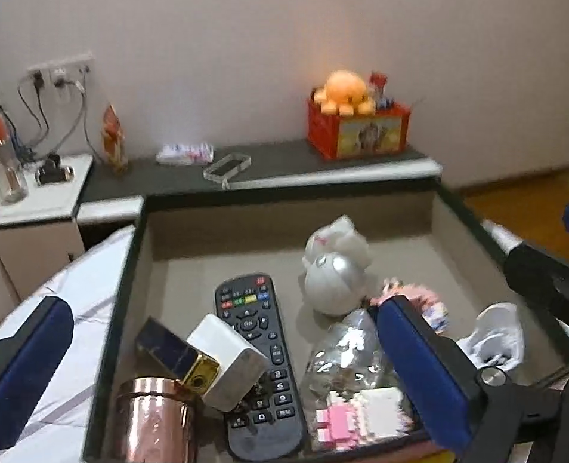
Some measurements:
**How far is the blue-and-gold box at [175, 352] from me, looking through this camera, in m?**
0.188 meters

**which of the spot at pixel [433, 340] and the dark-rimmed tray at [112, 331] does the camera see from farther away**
the dark-rimmed tray at [112, 331]

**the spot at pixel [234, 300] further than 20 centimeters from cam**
yes

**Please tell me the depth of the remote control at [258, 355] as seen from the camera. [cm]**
18.9 centimeters

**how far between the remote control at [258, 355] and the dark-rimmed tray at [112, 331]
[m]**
0.082 meters

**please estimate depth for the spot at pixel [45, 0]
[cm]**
78.9 centimeters

